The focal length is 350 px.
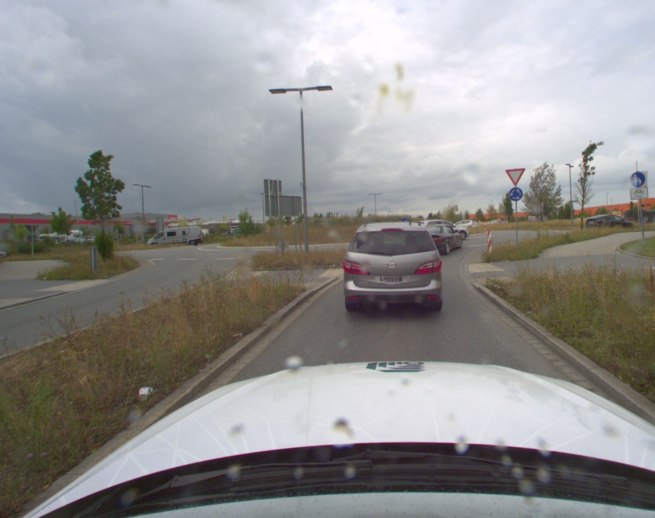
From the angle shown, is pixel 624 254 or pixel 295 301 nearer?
pixel 295 301

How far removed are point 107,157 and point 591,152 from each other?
28.6m

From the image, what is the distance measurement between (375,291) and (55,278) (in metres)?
14.0

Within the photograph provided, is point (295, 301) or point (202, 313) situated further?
point (295, 301)

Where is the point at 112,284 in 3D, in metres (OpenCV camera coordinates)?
(-6.92, 0.75, 13.34)

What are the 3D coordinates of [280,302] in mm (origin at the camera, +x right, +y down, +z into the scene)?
(-788, 780, 6867)

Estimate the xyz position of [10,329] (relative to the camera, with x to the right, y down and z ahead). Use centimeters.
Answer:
(-547, 117, 754)

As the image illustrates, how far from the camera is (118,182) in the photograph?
22.0m

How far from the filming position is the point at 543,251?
13.5 m

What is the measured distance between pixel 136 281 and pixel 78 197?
11.1 meters

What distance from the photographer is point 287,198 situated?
630 inches

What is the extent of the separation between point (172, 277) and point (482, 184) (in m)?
12.7

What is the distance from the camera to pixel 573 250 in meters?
12.9

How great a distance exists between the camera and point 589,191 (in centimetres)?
2007

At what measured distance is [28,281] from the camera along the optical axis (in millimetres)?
14853

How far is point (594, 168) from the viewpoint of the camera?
1960cm

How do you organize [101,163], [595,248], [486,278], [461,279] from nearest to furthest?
[486,278]
[461,279]
[595,248]
[101,163]

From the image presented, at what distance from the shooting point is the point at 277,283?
7746mm

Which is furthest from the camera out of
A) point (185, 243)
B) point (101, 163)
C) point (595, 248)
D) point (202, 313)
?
point (185, 243)

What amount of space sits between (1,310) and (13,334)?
393 centimetres

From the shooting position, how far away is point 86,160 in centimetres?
2114

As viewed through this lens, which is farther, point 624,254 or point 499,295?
point 624,254

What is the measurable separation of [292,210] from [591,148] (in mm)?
18999
